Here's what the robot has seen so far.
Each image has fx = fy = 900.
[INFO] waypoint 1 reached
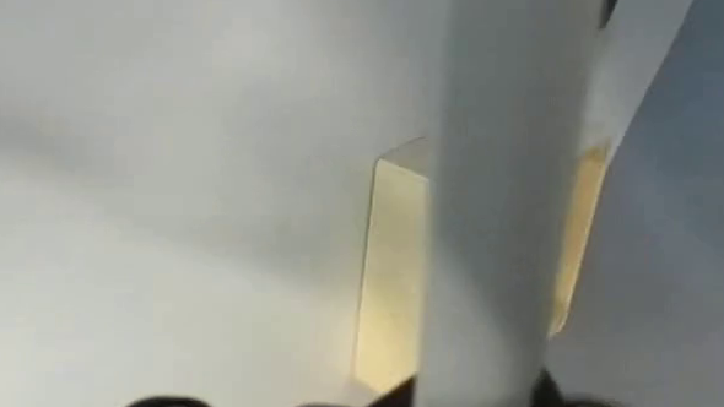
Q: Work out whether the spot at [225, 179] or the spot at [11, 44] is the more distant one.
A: The spot at [225, 179].
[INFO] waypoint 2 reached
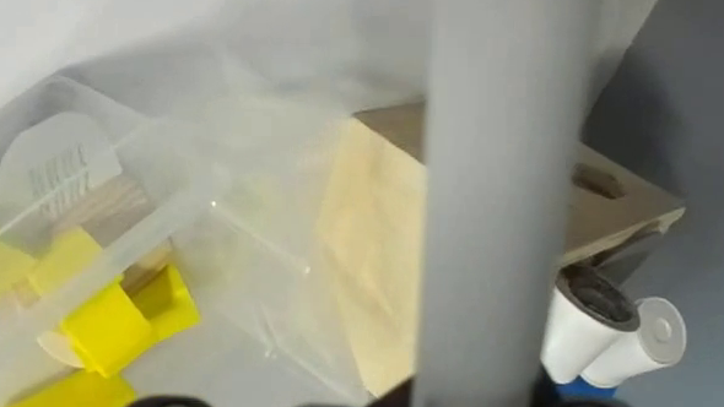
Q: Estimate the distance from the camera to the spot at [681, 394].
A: 74.1 centimetres.
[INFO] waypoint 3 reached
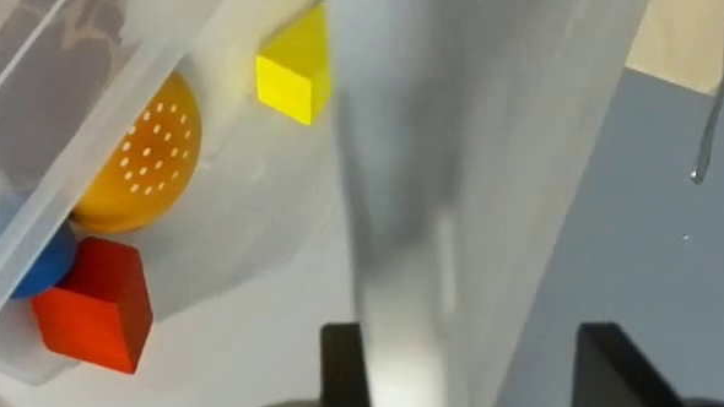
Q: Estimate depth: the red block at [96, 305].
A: 35.6 centimetres.
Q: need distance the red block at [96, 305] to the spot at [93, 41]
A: 10.7 centimetres.
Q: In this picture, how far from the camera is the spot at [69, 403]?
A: 39.6 centimetres.
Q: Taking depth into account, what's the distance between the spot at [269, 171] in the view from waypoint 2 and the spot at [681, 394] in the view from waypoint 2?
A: 44.2 centimetres.
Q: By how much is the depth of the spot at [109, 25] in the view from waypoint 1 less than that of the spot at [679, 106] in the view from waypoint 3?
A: 49.2 centimetres.
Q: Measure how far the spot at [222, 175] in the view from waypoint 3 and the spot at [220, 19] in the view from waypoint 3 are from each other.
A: 7.9 centimetres.
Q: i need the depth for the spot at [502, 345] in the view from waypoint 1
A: 12.2 centimetres.
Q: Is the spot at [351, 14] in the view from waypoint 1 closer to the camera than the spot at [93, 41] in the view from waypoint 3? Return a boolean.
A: False
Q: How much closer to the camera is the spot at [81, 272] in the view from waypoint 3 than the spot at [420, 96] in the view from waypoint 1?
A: 8.3 centimetres.
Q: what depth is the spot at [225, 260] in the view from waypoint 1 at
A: 36.6 centimetres.
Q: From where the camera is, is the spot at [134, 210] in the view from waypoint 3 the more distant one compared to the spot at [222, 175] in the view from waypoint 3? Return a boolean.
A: False
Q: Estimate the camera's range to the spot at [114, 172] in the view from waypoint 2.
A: 36.9 centimetres.
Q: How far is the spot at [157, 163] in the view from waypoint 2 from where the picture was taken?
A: 38.5 centimetres.
